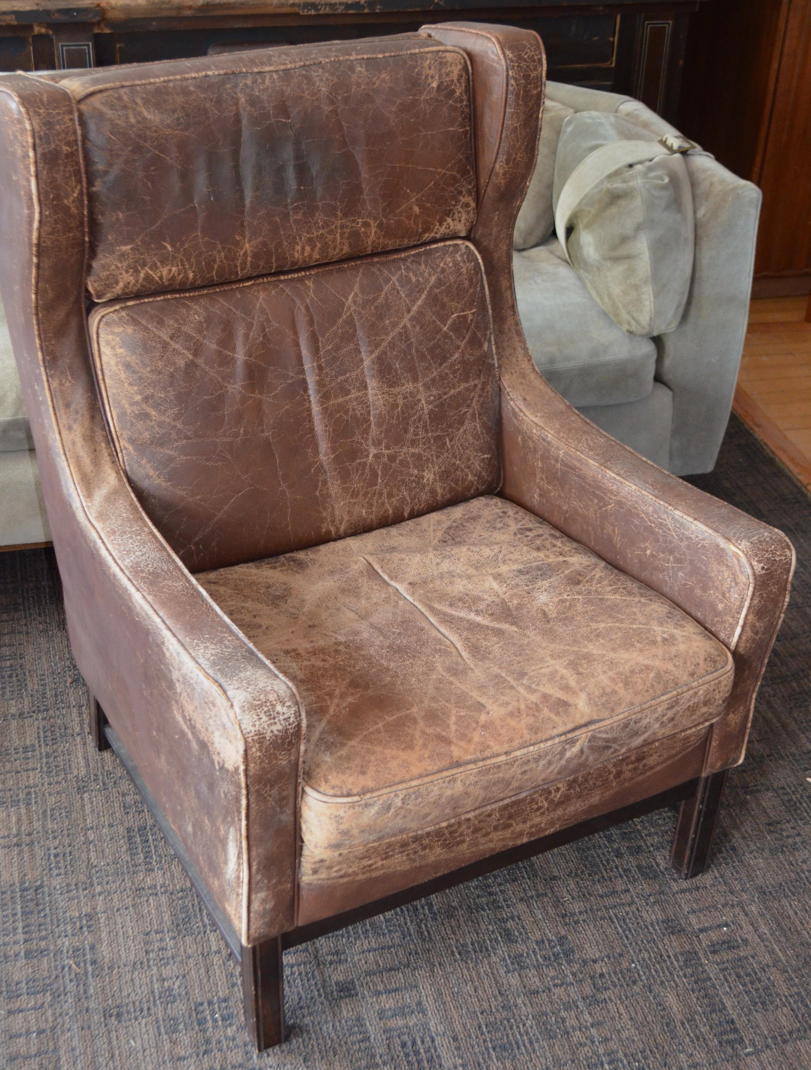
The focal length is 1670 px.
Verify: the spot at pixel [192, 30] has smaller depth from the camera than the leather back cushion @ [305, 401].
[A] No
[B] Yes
A
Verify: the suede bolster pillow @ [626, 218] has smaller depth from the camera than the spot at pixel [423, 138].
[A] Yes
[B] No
B
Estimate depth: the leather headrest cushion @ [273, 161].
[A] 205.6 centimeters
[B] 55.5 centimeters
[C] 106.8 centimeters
A
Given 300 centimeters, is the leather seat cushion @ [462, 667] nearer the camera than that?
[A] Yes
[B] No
A
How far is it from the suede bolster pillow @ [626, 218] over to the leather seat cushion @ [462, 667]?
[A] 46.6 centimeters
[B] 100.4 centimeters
B
